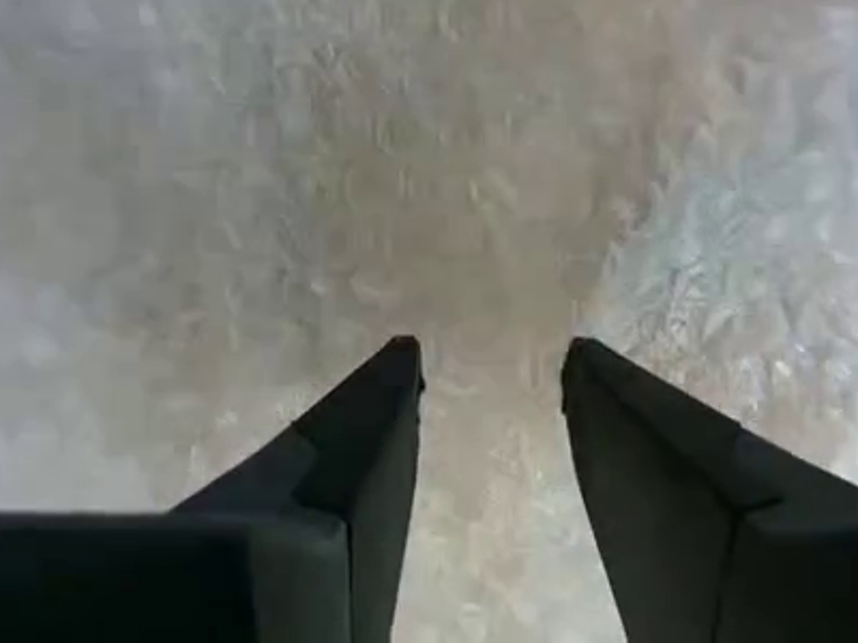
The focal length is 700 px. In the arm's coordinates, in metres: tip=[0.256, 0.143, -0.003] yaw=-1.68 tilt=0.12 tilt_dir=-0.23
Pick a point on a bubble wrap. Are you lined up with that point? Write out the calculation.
Bubble wrap: at (404, 127)
Where the gripper would land: (508, 353)
Error right in the picture: about -0.017 m
Error up in the picture: about 0.038 m
Picture right, in the arm's axes = (cos(yaw), sin(yaw)) = (cos(-1.68), sin(-1.68)) = (-0.109, -0.994)
Picture up, in the arm's axes = (-sin(yaw), cos(yaw)) = (0.994, -0.109)
Move = error right * picture right + error up * picture up = -0.017 * (-0.109, -0.994) + 0.038 * (0.994, -0.109) = (0.040, 0.013) m
New position = tip + move = (0.256, 0.143) + (0.040, 0.013) = (0.296, 0.156) m
Length of the move = sqrt(0.040^2 + 0.013^2) = 0.042 m
Lined up (within 0.02 m)? 0.042 >= 0.02, so no
